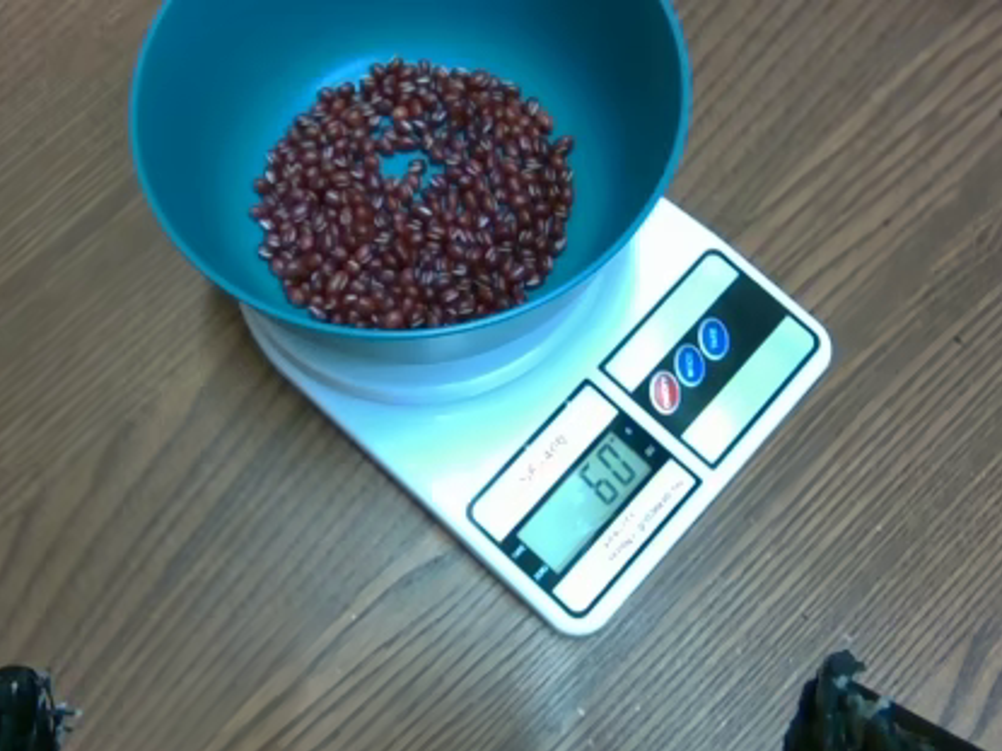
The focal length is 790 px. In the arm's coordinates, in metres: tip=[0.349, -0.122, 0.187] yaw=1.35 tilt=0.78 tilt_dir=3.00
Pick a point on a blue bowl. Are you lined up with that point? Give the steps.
Blue bowl: at (242, 56)
Going straight down, the gripper lands at: (472, 701)
Error right in the image ≈ -0.078 m
Error up in the image ≈ 0.216 m
Image right, in the arm's axes = (cos(yaw), sin(yaw)) = (cos(1.35), sin(1.35)) = (0.219, 0.976)
Image up, in the arm's axes = (-sin(yaw), cos(yaw)) = (-0.976, 0.219)
Move = error right * image right + error up * image up = -0.078 * (0.219, 0.976) + 0.216 * (-0.976, 0.219) = (-0.228, -0.029) m
Target = tip + move = (0.349, -0.122) + (-0.228, -0.029) = (0.121, -0.151) m
Distance to move = sqrt((-0.228)^2 + (-0.029)^2) = 0.230 m
Lined up (within 0.02 m)? 0.230 >= 0.02, so no
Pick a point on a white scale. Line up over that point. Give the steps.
White scale: at (568, 438)
Going straight down, the gripper lands at: (472, 701)
Error right in the image ≈ 0.036 m
Error up in the image ≈ 0.090 m
Image right, in the arm's axes = (cos(yaw), sin(yaw)) = (cos(1.35), sin(1.35)) = (0.219, 0.976)
Image up, in the arm's axes = (-sin(yaw), cos(yaw)) = (-0.976, 0.219)
Move = error right * image right + error up * image up = 0.036 * (0.219, 0.976) + 0.090 * (-0.976, 0.219) = (-0.080, 0.055) m
Target = tip + move = (0.349, -0.122) + (-0.080, 0.055) = (0.269, -0.067) m
Distance to move = sqrt((-0.080)^2 + 0.055^2) = 0.097 m
Already lined up (within 0.02 m)? 0.097 >= 0.02, so no
